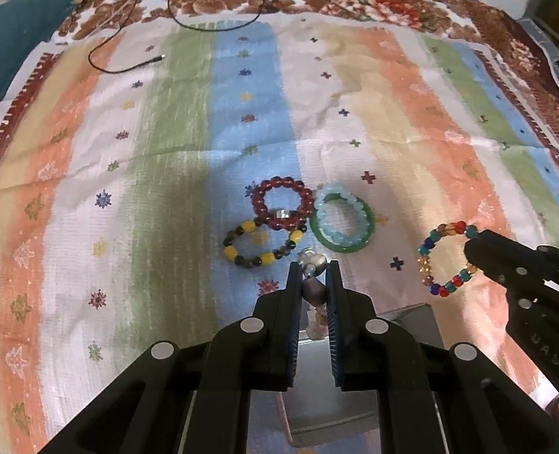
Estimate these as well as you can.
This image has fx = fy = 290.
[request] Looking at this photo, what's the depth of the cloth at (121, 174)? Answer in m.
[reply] It's roughly 0.323 meters from the lens.
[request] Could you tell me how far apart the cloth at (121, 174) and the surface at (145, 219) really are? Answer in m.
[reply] Estimated: 0.078 meters.
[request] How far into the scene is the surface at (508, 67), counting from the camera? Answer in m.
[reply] I'd estimate 0.605 meters.
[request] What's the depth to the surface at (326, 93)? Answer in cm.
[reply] Somewhere near 42.2 centimeters.
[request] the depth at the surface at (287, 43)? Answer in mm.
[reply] Roughly 480 millimeters from the viewpoint.
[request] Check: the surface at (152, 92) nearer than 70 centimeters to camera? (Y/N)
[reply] Y
